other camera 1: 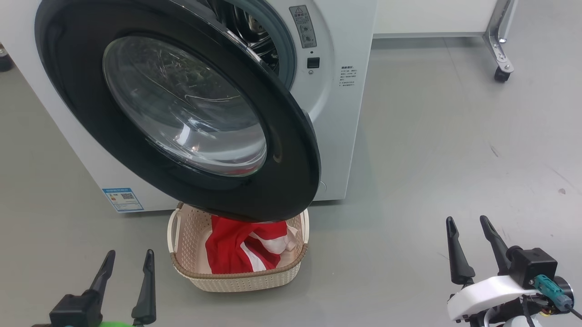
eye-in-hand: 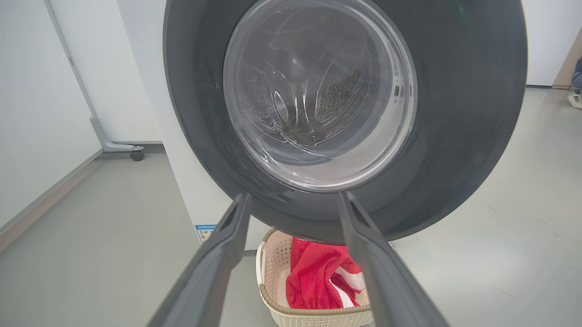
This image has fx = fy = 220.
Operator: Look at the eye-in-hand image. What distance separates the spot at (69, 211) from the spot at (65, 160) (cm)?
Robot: ~20.2 cm
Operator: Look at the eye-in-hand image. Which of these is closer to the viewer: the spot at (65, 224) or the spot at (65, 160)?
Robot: the spot at (65, 224)
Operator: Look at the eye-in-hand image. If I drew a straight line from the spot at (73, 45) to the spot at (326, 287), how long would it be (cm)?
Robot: ~102.8 cm
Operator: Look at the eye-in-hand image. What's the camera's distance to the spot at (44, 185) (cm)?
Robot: ~65.6 cm
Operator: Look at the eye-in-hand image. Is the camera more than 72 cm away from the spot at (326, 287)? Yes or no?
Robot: no
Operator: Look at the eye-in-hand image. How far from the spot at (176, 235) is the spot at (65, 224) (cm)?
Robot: ~33.8 cm
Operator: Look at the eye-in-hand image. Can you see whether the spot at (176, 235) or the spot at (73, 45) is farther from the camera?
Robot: the spot at (73, 45)
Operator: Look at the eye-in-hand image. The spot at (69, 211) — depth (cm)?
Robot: ~64.1 cm
